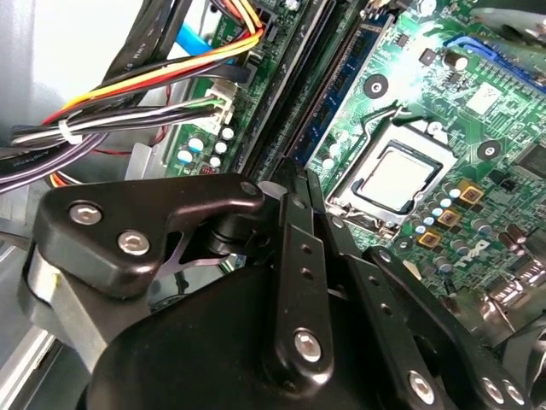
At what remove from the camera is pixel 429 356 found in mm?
95

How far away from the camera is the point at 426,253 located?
0.225 metres

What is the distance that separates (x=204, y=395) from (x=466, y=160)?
0.609 feet

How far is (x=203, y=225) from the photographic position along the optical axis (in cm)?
10.9

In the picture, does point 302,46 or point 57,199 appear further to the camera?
point 302,46

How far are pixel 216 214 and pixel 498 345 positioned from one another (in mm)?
194

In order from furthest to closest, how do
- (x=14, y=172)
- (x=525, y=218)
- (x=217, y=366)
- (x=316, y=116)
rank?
(x=525, y=218) → (x=316, y=116) → (x=14, y=172) → (x=217, y=366)

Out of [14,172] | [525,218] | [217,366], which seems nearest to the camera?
[217,366]

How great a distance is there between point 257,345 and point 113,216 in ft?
0.140

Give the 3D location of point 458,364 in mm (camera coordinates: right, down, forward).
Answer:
(48, 42, 86)

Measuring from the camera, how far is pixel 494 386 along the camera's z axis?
8.0 cm

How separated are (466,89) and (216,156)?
0.130 meters

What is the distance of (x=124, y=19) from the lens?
16.8 cm

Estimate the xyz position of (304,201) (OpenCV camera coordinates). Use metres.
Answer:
(0.012, 0.000, 0.128)

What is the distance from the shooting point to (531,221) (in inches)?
8.21

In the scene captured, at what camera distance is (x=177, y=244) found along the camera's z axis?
0.098 metres

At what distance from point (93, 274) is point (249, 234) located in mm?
53

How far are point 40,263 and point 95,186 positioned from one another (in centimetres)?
2.1

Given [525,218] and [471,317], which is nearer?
[525,218]

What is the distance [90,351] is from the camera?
0.065 meters

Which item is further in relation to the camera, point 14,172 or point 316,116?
point 316,116

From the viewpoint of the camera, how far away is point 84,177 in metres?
0.214

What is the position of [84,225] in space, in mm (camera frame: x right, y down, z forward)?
(-39, 5, 71)
